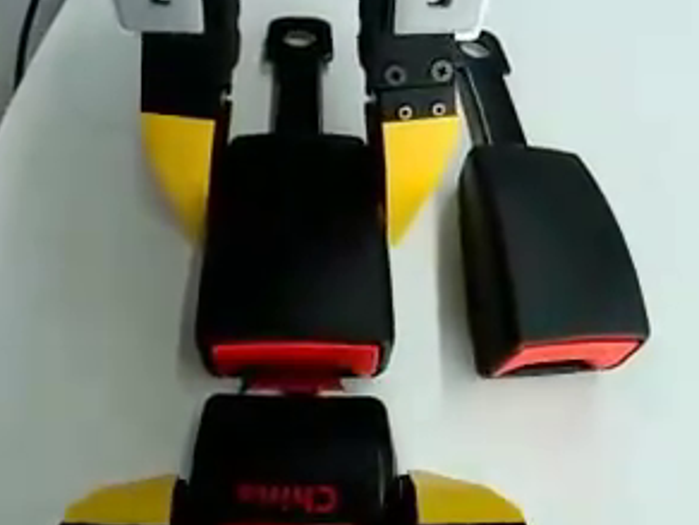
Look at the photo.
Q: Pixel (137, 39) is how far from the camera? A rough figure will do.
A: 8 inches
Q: Pixel (77, 324) is how far from the camera? A rough figure will do.
A: 6 inches
Q: Pixel (298, 20) is how far from the camera? A rough figure will do.
A: 8 inches
